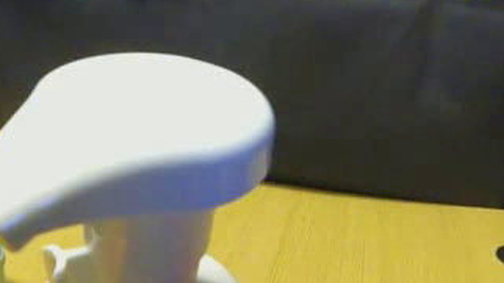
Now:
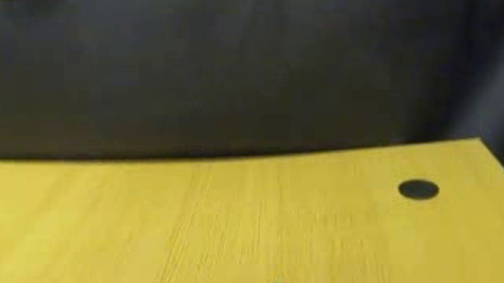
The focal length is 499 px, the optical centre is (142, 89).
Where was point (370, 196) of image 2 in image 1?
[469, 256]
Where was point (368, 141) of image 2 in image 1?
[470, 200]
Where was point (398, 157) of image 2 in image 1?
[498, 220]
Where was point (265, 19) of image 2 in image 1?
[405, 56]
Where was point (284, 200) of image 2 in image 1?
[383, 249]
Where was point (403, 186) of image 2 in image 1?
[500, 251]
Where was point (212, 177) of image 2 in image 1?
[311, 210]
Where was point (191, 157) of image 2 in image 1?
[291, 184]
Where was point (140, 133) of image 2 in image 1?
hidden
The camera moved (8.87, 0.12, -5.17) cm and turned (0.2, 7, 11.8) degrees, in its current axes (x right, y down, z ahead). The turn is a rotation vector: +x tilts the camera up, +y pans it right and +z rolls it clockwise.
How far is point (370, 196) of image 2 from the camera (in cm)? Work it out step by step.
Match in image 1: (469, 256)
Lens distortion: too large to triangulate
Estimated depth ≈ 62.6 cm
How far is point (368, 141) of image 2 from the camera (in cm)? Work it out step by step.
Match in image 1: (470, 200)
Lens distortion: too large to triangulate
Estimated depth ≈ 76.0 cm
